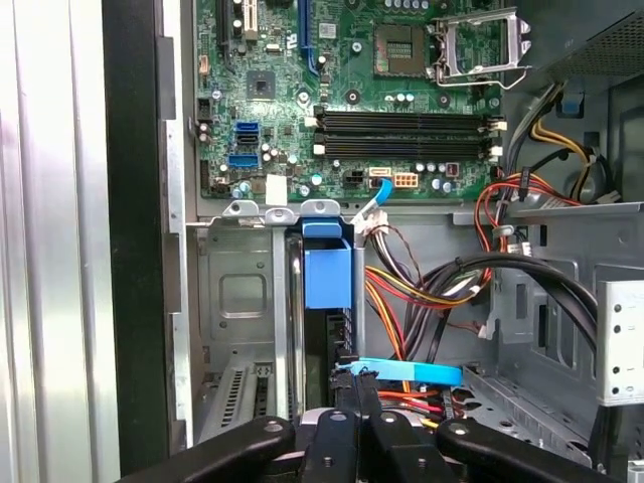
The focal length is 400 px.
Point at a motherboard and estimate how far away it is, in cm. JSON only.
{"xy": [318, 95], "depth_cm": 30.8}
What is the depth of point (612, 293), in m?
0.185
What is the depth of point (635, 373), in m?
0.189
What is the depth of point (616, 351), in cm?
18.7
